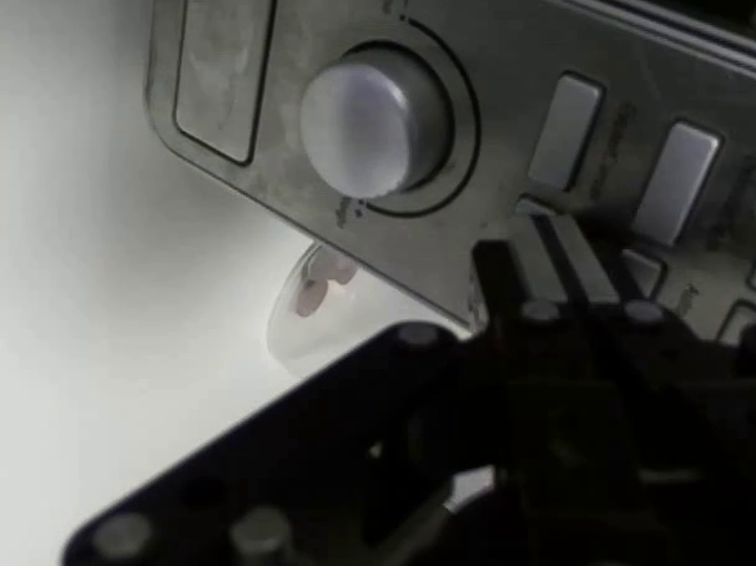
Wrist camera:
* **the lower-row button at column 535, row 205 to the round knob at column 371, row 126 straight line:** 1.3 inches
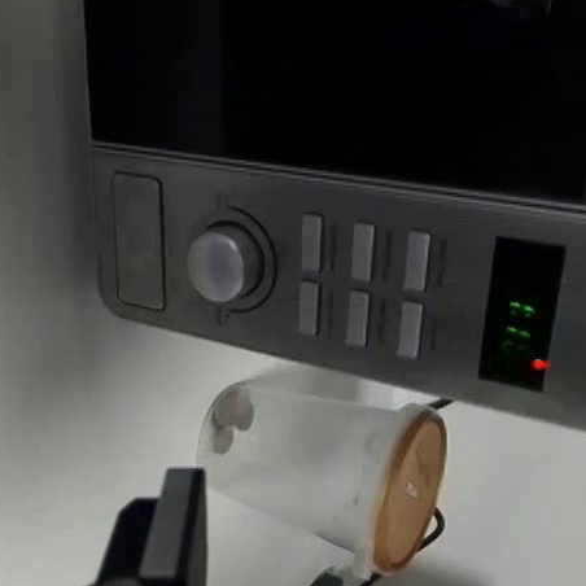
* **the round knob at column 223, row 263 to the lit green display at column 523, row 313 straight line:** 4.5 inches
